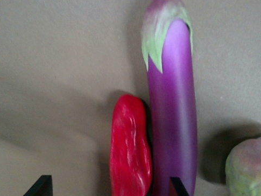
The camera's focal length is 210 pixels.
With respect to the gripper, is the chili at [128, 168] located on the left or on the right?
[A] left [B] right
B

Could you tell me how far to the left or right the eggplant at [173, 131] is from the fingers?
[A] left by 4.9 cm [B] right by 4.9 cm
B

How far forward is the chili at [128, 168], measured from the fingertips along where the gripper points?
1.4 cm.

